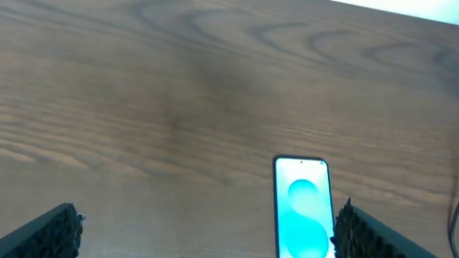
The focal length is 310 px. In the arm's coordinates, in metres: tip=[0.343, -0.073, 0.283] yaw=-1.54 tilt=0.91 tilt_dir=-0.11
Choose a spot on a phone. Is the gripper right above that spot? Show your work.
Phone: pixel (302, 191)
Going straight down, the gripper lands at: (162, 247)
Offset right in the image ≈ 0.174 m
Offset up in the image ≈ 0.069 m
Image right, in the arm's axes = (cos(yaw), sin(yaw)) = (cos(-1.54), sin(-1.54)) = (0.031, -1.000)
Image up, in the arm's axes = (-sin(yaw), cos(yaw)) = (1.000, 0.031)
Move = offset right · image right + offset up · image up = 0.174 · (0.031, -1.000) + 0.069 · (1.000, 0.031) = (0.074, -0.172) m
New position = tip + move = (0.343, -0.073) + (0.074, -0.172) = (0.417, -0.245) m
Distance to move = √(0.074² + (-0.172)²) = 0.187 m
Lined up (within 0.02 m)? 0.187 ≥ 0.02, so no
